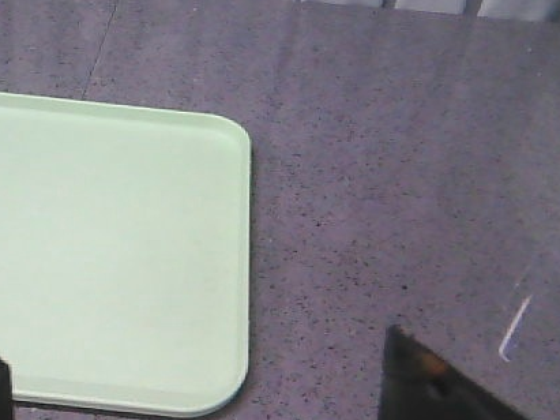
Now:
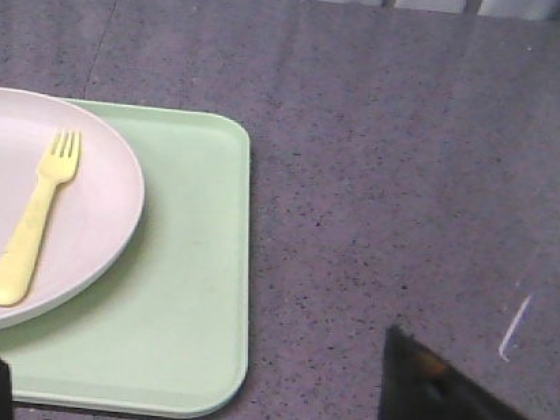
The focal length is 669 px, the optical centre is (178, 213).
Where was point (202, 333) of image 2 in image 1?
[203, 333]
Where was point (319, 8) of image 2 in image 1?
[319, 9]
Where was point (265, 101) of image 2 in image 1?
[265, 102]
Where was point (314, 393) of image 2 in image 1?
[314, 392]
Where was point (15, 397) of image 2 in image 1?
[16, 396]
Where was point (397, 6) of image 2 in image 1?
[397, 7]
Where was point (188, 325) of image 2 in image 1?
[189, 325]
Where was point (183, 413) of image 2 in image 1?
[184, 413]
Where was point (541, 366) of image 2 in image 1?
[541, 365]
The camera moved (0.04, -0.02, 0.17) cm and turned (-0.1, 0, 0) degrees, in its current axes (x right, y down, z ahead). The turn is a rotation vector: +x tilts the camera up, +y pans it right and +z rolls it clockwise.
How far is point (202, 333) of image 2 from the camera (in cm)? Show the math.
In image 1: (203, 333)
Lens distortion: small
With the camera's turn undone = (203, 333) rotated by (0.1, 0, 0) degrees = (203, 332)
Disparity in x = 203 − 202 = 1 px, too small to triangulate
Depth ≈ 37.3 cm
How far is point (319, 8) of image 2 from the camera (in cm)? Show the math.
In image 1: (319, 9)
Lens distortion: small
With the camera's turn undone = (319, 9) rotated by (0.1, 0, 0) degrees = (319, 8)
Disparity in x = 319 − 319 = 0 px, too small to triangulate
Depth ≈ 69.7 cm
